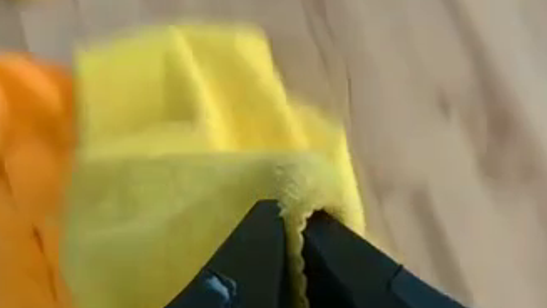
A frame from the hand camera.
**hey which is further back, the point at (280, 277) or the point at (435, 134)
Answer in a sentence.**
It would be the point at (435, 134).

**Estimate depth: the point at (7, 51). Use inches. Answer in a sentence.**
Its depth is about 16.5 inches.

**I want to know how far the point at (144, 14) is from the point at (541, 166). Use inches. Tell me briefly.**
About 13.5 inches apart.

**Which object, the point at (263, 67) or the point at (541, 166), has more distance to the camera? Answer in a sentence.**
My answer is the point at (541, 166).

